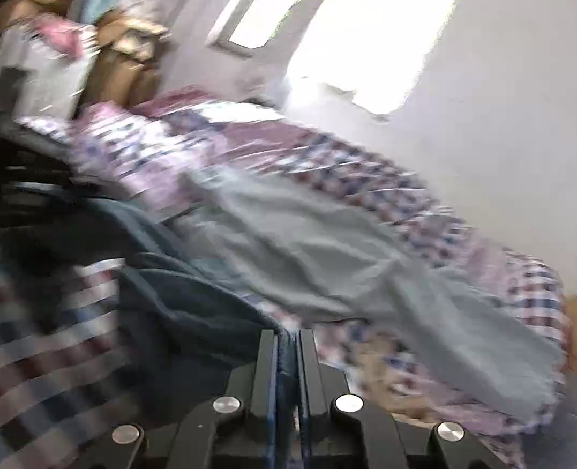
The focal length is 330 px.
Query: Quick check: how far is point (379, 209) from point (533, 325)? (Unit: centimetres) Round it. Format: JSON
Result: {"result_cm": 50}
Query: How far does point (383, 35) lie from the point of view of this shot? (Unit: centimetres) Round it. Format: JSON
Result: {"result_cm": 127}
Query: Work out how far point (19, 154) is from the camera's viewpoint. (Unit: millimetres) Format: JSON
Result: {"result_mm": 167}
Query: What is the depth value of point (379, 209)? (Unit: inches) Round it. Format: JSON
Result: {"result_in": 34}
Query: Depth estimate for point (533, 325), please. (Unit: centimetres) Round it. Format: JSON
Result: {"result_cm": 57}
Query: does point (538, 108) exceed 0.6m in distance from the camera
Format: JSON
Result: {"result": true}
